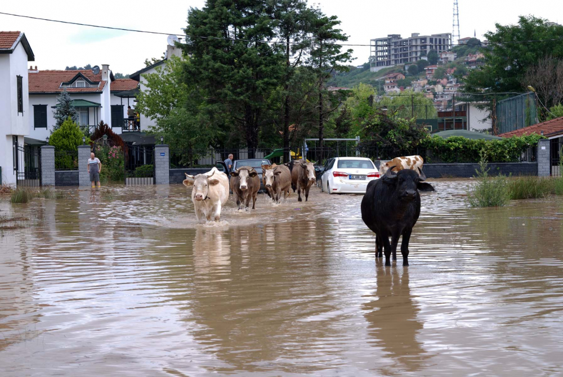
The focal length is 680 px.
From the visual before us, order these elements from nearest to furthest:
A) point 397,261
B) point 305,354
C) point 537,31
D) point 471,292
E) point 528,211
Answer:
point 305,354
point 471,292
point 397,261
point 528,211
point 537,31

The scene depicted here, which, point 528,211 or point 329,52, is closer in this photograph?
point 528,211

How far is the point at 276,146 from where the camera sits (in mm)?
44312

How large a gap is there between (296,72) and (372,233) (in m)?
26.9

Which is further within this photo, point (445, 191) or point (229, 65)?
point (229, 65)

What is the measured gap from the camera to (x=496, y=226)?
14.3m

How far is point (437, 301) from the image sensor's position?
721 centimetres

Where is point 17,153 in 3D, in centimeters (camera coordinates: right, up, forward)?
(-1423, 188, 3678)

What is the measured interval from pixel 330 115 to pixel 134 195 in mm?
20874

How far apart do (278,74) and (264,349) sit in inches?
1370

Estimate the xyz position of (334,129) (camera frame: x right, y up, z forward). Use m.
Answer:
(3.98, 4.43, 51.59)

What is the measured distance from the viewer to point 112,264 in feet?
33.2

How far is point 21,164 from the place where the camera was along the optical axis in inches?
1513

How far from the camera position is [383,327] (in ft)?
20.6

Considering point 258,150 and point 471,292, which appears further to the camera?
point 258,150

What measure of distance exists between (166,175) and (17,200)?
16568mm

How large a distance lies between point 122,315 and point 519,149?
39243mm

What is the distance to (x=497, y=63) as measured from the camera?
6638 cm

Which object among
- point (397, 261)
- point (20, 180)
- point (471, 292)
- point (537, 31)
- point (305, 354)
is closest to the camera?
point (305, 354)

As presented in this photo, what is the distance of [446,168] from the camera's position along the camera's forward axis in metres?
41.2

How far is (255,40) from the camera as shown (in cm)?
4009

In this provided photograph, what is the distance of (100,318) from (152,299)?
0.92 metres

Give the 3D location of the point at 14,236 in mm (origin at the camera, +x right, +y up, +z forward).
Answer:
(-5437, -974, 13875)
